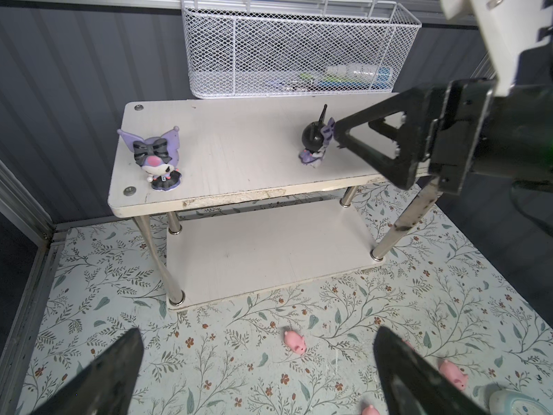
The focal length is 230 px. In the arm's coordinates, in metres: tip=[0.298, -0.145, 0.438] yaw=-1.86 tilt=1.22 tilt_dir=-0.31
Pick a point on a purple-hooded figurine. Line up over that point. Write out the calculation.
Purple-hooded figurine: at (155, 151)
Going straight down, the gripper lands: below the image
Error right in the image ≈ -0.087 m
Error up in the image ≈ 0.148 m
Image right, in the arm's axes = (cos(yaw), sin(yaw)) = (cos(-1.86), sin(-1.86)) = (-0.285, -0.958)
Image up, in the arm's axes = (-sin(yaw), cos(yaw)) = (0.958, -0.285)
Move = error right × image right + error up × image up = -0.087 × (-0.285, -0.958) + 0.148 × (0.958, -0.285) = (0.167, 0.041) m
Target = tip + move = (0.298, -0.145) + (0.167, 0.041) = (0.465, -0.104) m
Distance to move = √(0.167² + 0.041²) = 0.172 m
Lined up before the move (within 0.02 m)? 0.172 ≥ 0.02, so no
